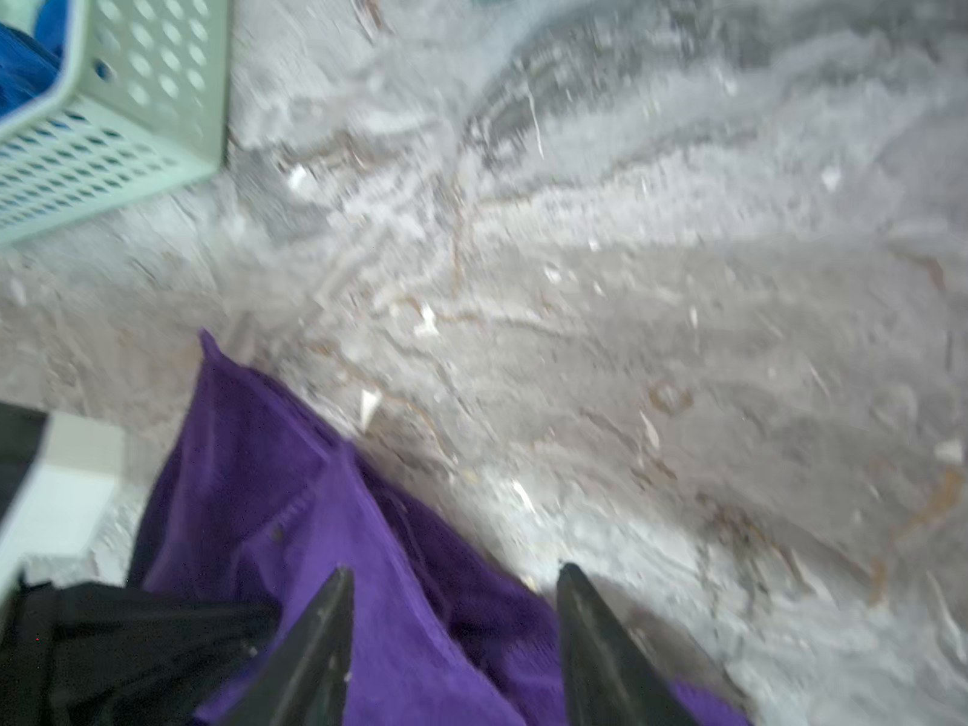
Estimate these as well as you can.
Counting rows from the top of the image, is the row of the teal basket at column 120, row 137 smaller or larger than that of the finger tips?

The row number is smaller for the teal basket at column 120, row 137.

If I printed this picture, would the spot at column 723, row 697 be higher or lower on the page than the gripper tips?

In the picture, the spot at column 723, row 697 appears lower than the gripper tips.

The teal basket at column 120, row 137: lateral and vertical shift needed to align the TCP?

Adjust 17.1 cm left and 8.8 cm up.

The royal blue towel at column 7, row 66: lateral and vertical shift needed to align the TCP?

Adjust 28.7 cm left and 12.7 cm up.

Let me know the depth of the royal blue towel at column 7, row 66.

Depth: 26.3 cm.

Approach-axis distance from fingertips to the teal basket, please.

Approximately 17.7 cm.

